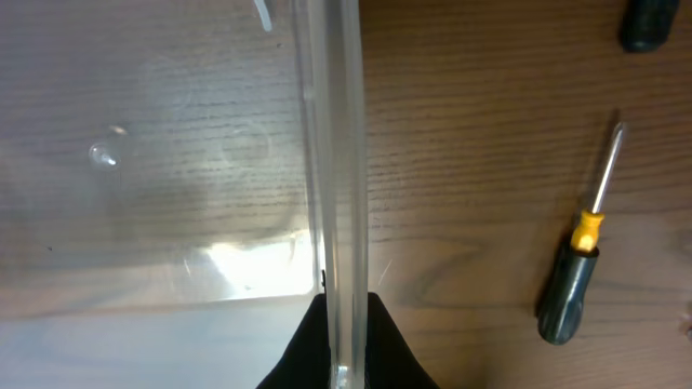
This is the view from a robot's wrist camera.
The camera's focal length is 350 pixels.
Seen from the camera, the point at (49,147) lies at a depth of 6.1 inches.
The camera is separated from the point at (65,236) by 7.0 inches.
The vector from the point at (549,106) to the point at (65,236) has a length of 9.9 inches.
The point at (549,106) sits 6.6 inches from the camera.
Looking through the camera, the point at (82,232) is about 7.0 inches away.
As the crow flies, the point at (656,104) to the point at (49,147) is 11.4 inches.
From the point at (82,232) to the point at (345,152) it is 5.5 inches.
